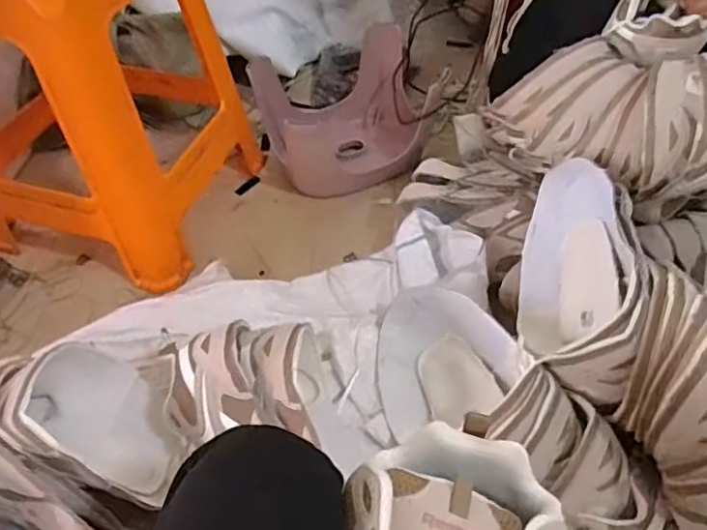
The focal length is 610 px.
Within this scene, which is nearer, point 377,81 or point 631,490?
point 631,490

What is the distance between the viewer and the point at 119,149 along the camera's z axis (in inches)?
32.83

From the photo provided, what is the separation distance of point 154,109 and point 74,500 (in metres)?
0.859

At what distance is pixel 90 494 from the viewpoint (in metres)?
0.564

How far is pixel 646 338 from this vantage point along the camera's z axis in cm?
58.5

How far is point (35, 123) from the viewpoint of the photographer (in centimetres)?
109.8

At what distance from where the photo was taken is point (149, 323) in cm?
78.5

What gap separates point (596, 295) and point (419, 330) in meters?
0.225

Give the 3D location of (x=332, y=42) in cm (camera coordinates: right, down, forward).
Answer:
(-4.8, -49.8, 135.8)

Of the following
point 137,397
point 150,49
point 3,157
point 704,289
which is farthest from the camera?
point 150,49

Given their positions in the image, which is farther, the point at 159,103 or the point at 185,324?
the point at 159,103

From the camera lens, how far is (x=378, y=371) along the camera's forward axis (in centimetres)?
79.6

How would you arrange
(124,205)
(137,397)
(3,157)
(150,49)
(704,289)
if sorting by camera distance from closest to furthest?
1. (704,289)
2. (137,397)
3. (124,205)
4. (3,157)
5. (150,49)

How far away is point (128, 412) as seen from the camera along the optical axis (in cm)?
68.4

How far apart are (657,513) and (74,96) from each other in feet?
2.657

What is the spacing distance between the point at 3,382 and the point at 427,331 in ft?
1.587

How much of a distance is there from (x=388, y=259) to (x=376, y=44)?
1.578ft

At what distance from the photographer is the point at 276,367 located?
61.5cm

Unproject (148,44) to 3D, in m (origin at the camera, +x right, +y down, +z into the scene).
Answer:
(-0.401, -0.432, 1.189)

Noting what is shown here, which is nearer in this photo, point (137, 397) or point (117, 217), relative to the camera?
point (137, 397)

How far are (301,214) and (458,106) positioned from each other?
35.9 cm

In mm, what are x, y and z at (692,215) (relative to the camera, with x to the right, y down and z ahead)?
(428, -63, 769)

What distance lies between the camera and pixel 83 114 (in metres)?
0.782
